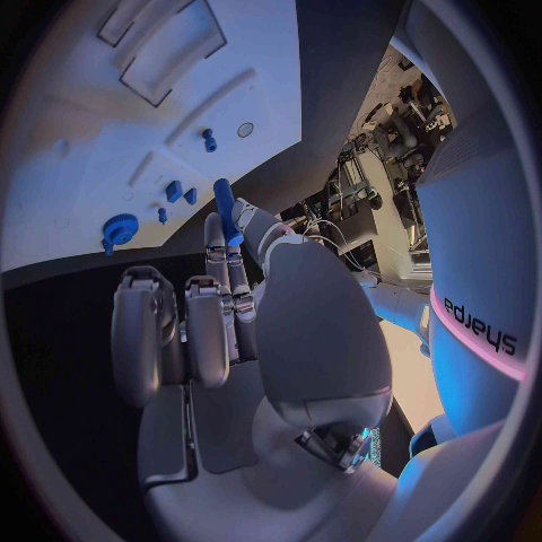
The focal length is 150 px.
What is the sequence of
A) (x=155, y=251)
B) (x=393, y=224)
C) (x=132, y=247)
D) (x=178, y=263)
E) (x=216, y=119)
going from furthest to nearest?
(x=393, y=224) > (x=178, y=263) > (x=155, y=251) > (x=132, y=247) > (x=216, y=119)

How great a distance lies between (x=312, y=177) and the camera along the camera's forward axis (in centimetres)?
45.6

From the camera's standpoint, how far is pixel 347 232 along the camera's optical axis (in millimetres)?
1373

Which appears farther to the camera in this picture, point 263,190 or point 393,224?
point 393,224

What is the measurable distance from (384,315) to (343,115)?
436 millimetres

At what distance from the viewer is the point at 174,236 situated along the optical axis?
348 mm

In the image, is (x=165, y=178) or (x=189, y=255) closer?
(x=165, y=178)

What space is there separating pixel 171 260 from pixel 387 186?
3579 mm

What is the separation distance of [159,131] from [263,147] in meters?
0.159

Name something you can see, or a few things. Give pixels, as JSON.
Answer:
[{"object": "small blue peg", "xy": [225, 207]}]

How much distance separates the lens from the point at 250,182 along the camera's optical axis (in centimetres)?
31.3

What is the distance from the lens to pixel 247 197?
14.88 inches

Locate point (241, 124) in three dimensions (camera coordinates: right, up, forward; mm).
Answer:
(-31, 141, 150)

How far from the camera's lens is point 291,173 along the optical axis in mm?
365

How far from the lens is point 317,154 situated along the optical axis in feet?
1.043

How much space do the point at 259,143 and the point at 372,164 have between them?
3.312m

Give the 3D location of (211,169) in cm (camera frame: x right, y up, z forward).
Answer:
(-8.3, 12.2, 20.2)

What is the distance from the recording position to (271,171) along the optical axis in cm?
31.1
